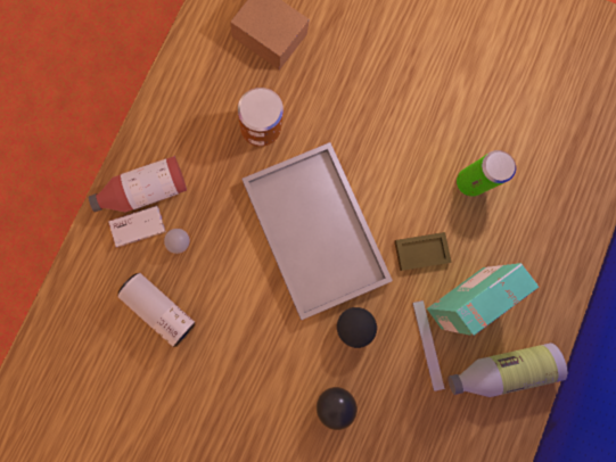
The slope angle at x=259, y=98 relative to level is 0°.
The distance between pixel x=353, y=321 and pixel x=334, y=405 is 13.4 centimeters.
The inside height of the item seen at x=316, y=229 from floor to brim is 1.9 centimeters.
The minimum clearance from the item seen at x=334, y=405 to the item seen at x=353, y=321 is 6.7 centimeters.
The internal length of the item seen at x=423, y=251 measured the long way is 7.0 centimeters.
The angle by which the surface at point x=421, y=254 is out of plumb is 90°.
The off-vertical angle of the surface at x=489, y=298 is 90°.
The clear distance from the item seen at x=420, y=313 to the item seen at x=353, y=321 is 7.7 centimeters.
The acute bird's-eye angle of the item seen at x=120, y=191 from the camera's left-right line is 20°.
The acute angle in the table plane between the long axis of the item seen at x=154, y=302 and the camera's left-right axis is 40°.
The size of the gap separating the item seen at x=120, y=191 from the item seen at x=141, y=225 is 0.8 centimeters.
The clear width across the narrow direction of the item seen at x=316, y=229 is 15.0 centimeters.
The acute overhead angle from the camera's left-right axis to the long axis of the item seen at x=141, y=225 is 19°.
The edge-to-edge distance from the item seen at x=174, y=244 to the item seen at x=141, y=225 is 0.8 centimeters.
